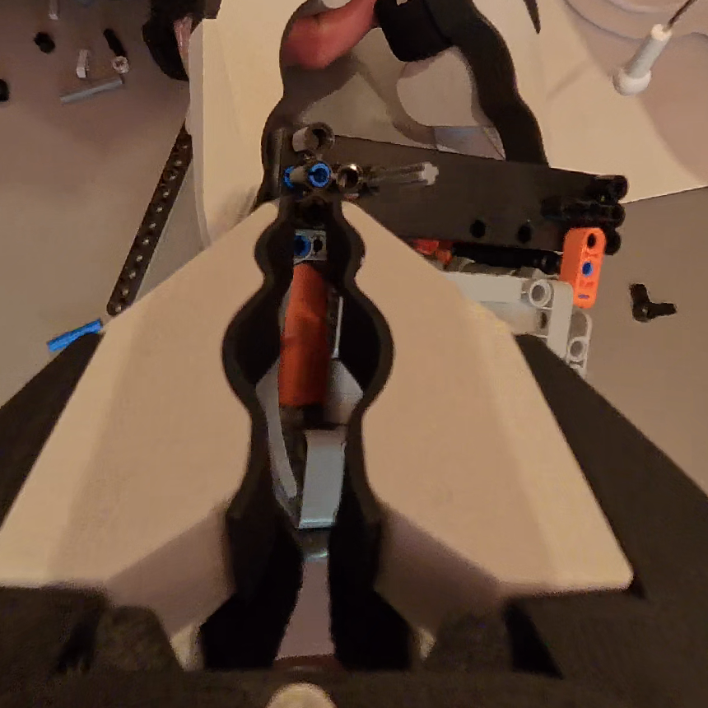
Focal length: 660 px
Q: depth of point (294, 459)
In inches, please. Answer in a sentence.
A: I'd estimate 6.3 in.
Q: Between point (524, 217) and point (1, 188), which is further from where the shot was taken? Answer in a sentence.
A: Point (1, 188) is further away.
Q: Of point (563, 21) and point (376, 334), which one is farther from the camera? Answer in a sentence.
A: Point (563, 21) sits farther back.
